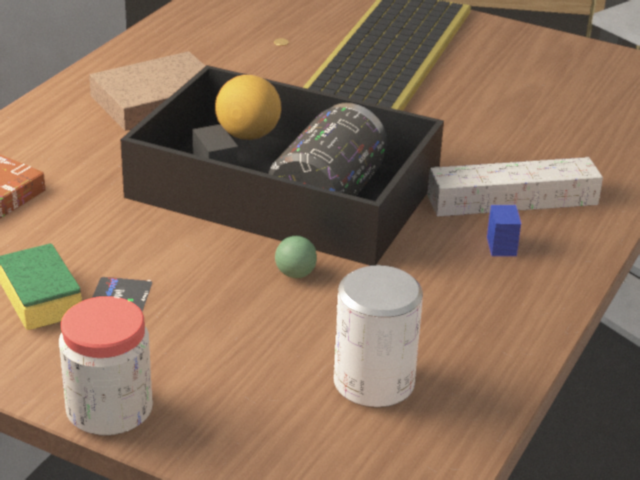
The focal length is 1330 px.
Operator: What's the z-distance of the block @ (503,230) from the camera (m)?
Robot: 1.39
Operator: What's the distance to the keyboard @ (390,51) from the camera position (m)?
Robot: 1.77
Operator: Assess if the point at (153,330) is at a larger distance from the camera than the jar @ (106,365). Write 1 for yes and 0 for no.
Robot: 1
